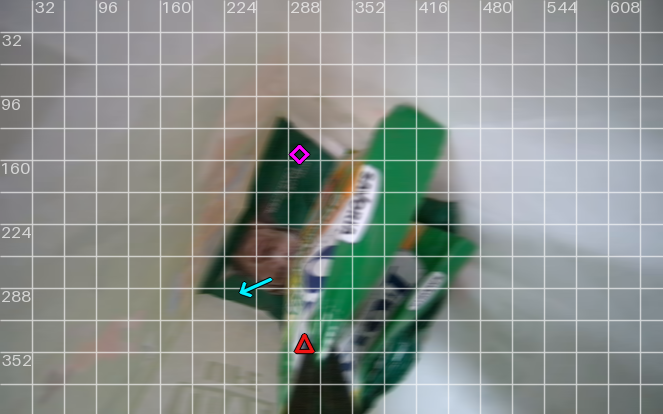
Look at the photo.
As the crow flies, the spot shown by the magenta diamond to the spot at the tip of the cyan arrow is 0.14 m.
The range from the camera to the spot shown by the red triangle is 0.11 m.
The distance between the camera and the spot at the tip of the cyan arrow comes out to 0.24 m.
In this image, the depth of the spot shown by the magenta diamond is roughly 0.22 m.
